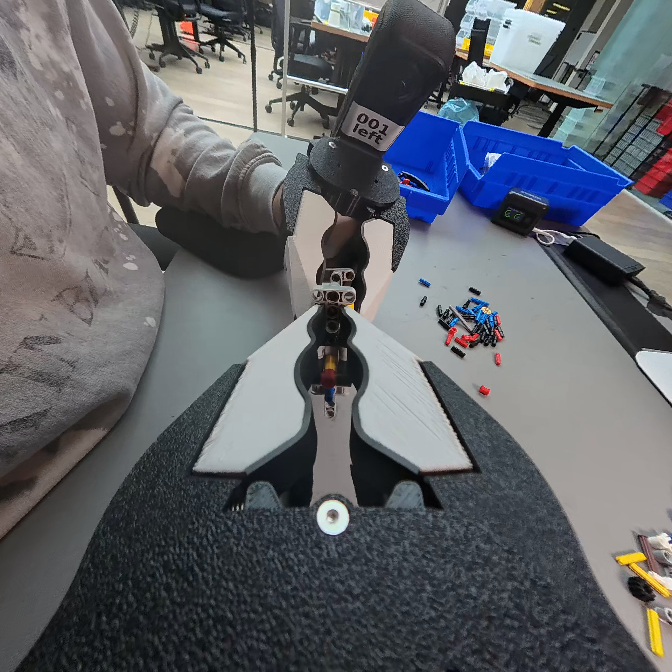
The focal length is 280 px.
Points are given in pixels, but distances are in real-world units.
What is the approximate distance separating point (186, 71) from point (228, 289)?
4693 mm

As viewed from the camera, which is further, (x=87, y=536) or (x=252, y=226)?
(x=252, y=226)

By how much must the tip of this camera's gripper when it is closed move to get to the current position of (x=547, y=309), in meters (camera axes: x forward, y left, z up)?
(0.244, -0.297, 0.022)

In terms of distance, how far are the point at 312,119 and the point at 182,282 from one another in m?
3.621

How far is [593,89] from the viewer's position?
4218 millimetres

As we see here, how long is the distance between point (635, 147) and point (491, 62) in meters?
2.334

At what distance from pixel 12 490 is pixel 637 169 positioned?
595.2 centimetres

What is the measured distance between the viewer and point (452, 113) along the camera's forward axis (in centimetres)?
209.1

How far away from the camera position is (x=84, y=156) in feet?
0.696

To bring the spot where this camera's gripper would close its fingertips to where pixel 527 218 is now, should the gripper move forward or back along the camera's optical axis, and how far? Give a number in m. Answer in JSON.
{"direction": "forward", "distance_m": 0.364}

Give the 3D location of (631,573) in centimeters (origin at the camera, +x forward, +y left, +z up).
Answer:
(20.3, -21.3, -17.1)

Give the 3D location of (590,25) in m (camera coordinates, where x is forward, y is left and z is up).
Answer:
(4.713, -4.256, 5.192)

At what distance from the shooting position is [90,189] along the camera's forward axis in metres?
0.216

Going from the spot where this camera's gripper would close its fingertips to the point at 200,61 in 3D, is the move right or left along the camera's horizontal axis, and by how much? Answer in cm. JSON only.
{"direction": "left", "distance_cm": 180.0}

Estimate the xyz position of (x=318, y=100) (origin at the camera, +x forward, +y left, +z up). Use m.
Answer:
(3.188, 0.196, 2.662)

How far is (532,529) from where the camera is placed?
0.176 ft

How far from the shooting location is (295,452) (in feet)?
0.225

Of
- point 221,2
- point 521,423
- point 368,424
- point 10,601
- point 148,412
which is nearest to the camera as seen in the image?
point 368,424

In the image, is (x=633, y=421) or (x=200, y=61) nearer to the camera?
(x=633, y=421)

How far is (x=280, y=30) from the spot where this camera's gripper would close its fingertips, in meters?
3.418

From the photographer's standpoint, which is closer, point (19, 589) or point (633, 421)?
point (19, 589)

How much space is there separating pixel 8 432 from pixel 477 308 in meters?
0.417

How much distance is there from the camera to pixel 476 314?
36.1 centimetres

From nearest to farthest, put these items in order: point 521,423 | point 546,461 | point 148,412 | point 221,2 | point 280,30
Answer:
point 148,412, point 546,461, point 521,423, point 280,30, point 221,2

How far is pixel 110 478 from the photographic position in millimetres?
182

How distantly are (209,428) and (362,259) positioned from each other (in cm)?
16.0

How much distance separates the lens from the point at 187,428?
0.073m
